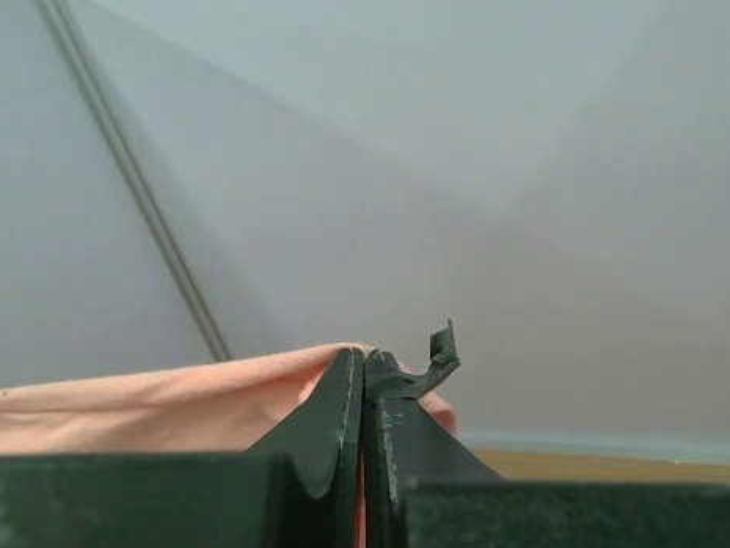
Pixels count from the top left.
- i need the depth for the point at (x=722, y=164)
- around 27.1 inches
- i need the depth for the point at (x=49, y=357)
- around 38.4 inches
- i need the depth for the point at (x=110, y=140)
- around 42.8 inches
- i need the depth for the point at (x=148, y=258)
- around 45.1 inches
